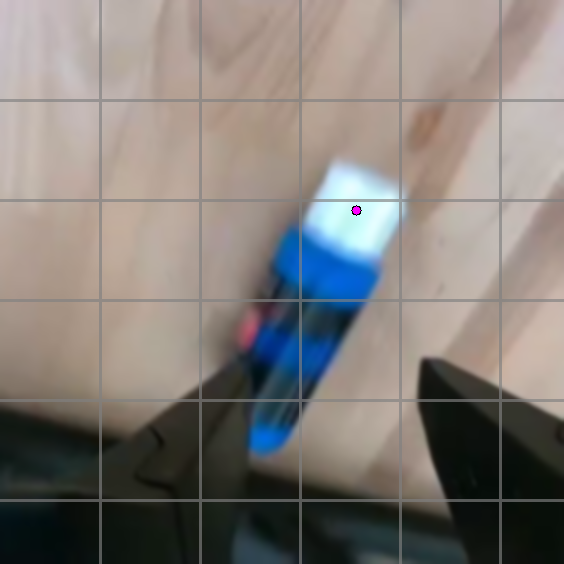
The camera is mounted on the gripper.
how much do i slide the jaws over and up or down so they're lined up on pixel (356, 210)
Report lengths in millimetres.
right: 14 and up: 21
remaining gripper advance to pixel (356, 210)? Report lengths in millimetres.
73
